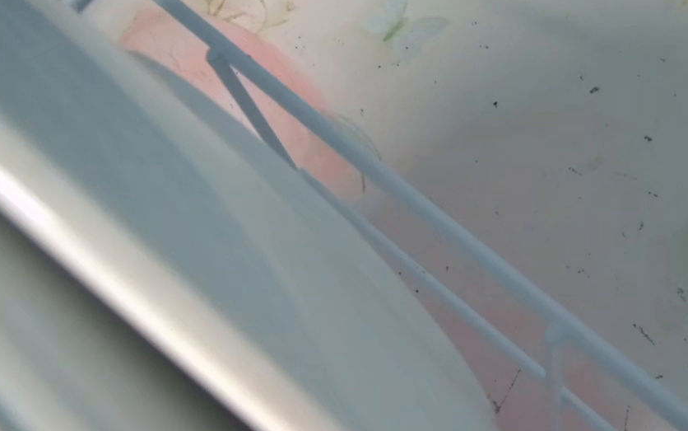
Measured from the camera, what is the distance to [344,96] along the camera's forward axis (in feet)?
1.003

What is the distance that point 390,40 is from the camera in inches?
12.13

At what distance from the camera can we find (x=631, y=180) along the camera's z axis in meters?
0.224

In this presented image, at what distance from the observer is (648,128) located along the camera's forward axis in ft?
0.756

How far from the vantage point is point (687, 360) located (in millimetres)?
185

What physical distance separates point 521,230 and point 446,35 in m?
0.109

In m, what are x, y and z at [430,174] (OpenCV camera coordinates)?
(0.041, -0.018, 0.268)

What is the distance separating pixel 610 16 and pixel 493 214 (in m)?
0.110

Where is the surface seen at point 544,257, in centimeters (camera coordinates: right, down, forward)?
(8.5, 1.6, 22.8)

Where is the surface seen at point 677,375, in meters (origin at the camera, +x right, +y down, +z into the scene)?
(0.126, 0.056, 0.184)

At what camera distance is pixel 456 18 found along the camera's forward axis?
0.297m

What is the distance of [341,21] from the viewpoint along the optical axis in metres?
0.326

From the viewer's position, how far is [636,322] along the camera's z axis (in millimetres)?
199

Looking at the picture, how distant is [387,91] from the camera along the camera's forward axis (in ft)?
0.971
